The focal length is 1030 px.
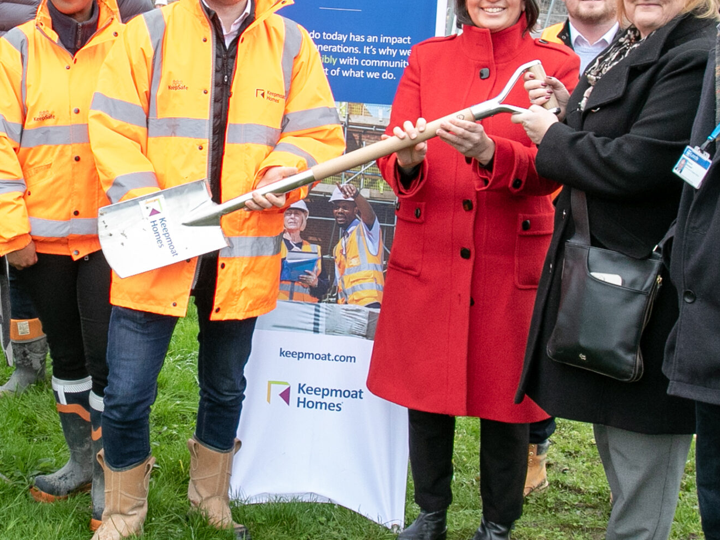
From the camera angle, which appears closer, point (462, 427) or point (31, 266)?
point (31, 266)

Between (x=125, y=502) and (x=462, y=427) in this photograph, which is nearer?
(x=125, y=502)

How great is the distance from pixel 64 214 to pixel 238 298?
72 centimetres

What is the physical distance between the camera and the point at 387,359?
3.88 meters

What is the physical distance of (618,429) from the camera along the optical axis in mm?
3344

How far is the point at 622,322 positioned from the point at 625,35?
3.07ft

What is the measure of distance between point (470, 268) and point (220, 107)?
41.1 inches

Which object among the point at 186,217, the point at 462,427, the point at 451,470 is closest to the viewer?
the point at 186,217

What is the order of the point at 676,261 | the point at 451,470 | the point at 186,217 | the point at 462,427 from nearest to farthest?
the point at 676,261 < the point at 186,217 < the point at 451,470 < the point at 462,427

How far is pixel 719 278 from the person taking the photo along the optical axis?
2.69m

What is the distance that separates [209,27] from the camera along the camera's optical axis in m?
3.52

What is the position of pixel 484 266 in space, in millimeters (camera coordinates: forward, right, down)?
(3654, 437, -14)

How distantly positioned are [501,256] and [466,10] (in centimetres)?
89

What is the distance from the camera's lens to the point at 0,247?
362 cm

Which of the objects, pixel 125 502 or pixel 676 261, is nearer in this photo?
pixel 676 261

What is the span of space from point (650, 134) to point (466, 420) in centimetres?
279

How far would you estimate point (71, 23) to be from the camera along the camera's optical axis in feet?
12.2

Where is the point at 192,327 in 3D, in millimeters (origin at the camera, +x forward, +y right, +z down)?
(6468, -1059, 364)

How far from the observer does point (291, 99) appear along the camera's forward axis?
3679mm

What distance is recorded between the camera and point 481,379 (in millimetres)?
3702

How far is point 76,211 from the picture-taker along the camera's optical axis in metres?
3.70

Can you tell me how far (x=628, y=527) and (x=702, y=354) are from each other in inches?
36.5

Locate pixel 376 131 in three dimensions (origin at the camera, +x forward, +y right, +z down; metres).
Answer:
(4.40, 0.07, -0.59)
